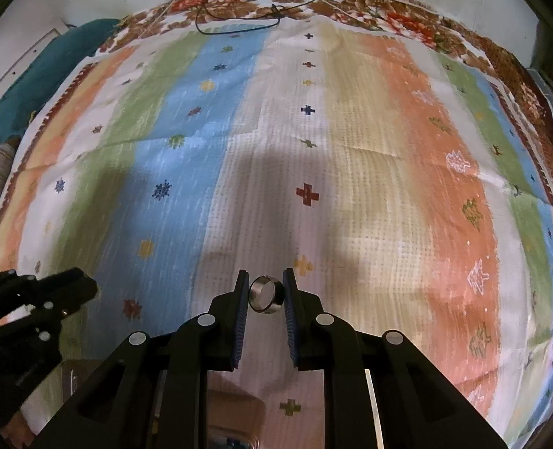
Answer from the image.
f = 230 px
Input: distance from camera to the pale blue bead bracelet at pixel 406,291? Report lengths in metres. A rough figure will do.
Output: I don't see any pale blue bead bracelet in this image.
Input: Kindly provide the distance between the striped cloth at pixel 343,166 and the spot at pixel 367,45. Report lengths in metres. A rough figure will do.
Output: Looks like 0.33 metres.
